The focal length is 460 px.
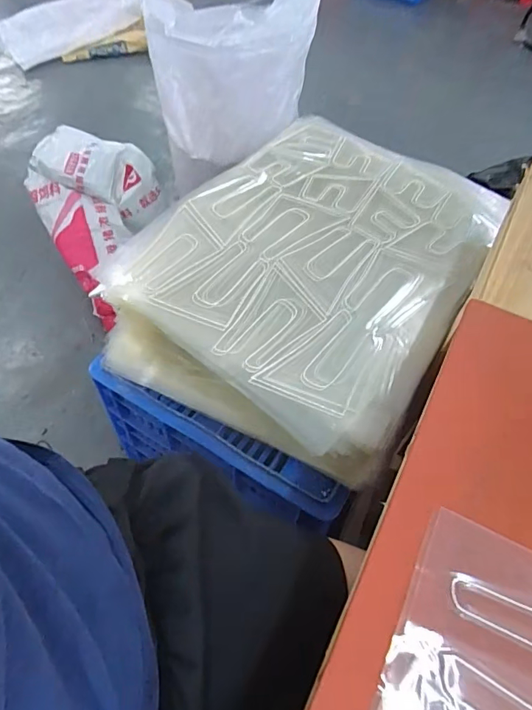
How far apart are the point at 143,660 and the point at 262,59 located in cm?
104.9

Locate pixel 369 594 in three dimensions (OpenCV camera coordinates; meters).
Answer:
(0.073, 0.168, 0.326)

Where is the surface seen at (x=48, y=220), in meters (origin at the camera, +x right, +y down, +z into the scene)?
(-0.608, -0.375, 1.296)

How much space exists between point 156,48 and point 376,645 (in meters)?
1.15

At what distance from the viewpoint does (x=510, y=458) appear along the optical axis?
1.273 feet

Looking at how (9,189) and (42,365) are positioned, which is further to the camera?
(9,189)

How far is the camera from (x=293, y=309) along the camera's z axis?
2.091ft

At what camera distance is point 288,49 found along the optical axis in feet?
3.10

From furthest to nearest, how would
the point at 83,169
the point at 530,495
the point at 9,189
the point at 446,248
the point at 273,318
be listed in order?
the point at 9,189, the point at 83,169, the point at 446,248, the point at 273,318, the point at 530,495

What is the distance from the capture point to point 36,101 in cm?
214.2

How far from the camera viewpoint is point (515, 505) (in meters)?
0.36

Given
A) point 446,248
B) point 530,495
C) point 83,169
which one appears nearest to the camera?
point 530,495

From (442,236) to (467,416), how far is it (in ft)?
1.32

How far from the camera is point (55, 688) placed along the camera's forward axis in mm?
218

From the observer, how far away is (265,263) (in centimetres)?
68.0

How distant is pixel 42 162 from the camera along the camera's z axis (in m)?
1.22

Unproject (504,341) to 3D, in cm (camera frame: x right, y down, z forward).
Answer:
(23.6, -1.4, 45.7)

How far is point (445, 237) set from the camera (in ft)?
2.37

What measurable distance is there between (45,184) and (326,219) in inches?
35.85

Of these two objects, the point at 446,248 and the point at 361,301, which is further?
the point at 446,248

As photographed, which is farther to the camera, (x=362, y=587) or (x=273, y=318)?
(x=273, y=318)

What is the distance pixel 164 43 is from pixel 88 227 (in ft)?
1.59

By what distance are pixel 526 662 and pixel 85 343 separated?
118.7 centimetres
